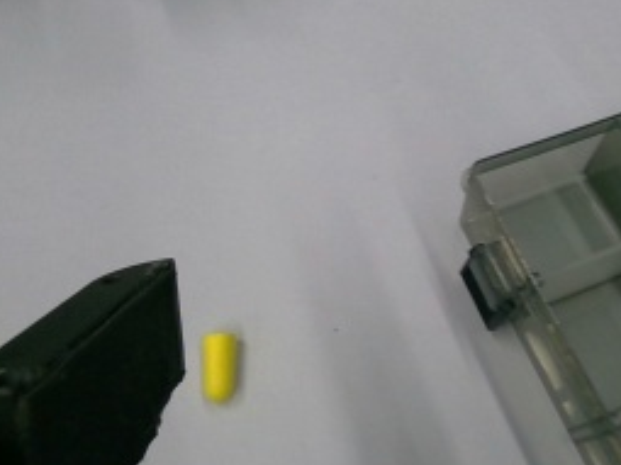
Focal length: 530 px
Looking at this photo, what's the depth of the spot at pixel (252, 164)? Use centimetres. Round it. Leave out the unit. 25
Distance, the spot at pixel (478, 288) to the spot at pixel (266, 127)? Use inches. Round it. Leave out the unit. 5
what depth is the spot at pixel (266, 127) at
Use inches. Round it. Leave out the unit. 10
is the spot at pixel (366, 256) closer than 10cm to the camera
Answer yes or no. no
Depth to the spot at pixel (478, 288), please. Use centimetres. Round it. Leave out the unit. 19
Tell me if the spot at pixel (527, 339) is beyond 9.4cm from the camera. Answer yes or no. yes
